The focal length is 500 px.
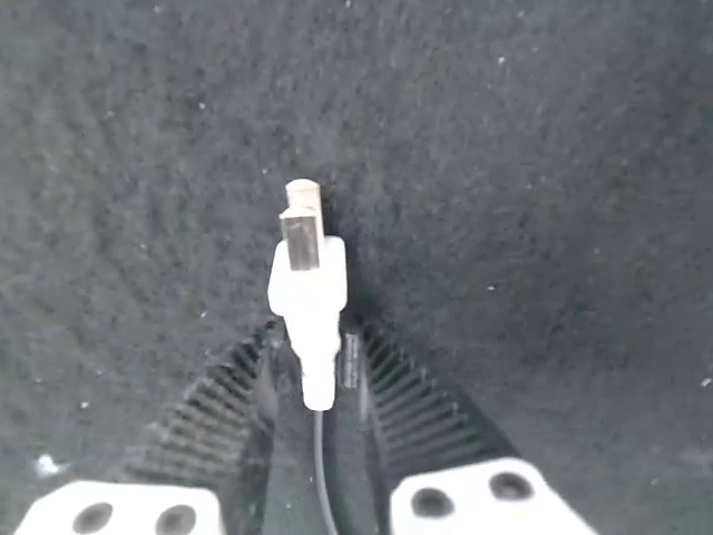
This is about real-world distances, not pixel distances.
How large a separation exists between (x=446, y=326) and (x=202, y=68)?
7.3cm

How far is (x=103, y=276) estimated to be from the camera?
0.362ft

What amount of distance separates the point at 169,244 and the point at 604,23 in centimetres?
9.4

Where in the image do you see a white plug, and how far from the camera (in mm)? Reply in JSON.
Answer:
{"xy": [305, 284], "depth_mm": 99}

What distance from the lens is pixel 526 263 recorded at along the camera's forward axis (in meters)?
0.108

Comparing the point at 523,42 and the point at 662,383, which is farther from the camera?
the point at 662,383

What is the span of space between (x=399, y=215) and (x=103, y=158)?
0.198 ft

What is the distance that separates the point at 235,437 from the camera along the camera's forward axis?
86 millimetres

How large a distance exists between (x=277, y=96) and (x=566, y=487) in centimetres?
11.8

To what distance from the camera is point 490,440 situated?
0.282ft

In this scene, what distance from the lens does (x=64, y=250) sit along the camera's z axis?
0.108m

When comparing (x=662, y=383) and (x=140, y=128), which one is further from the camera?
(x=662, y=383)

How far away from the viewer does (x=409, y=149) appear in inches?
3.92

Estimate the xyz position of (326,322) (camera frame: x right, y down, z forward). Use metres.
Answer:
(-0.005, 0.013, 0.103)

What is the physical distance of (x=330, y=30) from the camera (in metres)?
0.092

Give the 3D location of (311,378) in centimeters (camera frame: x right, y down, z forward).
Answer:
(-0.8, 2.6, 11.0)

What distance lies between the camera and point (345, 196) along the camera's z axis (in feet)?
0.339
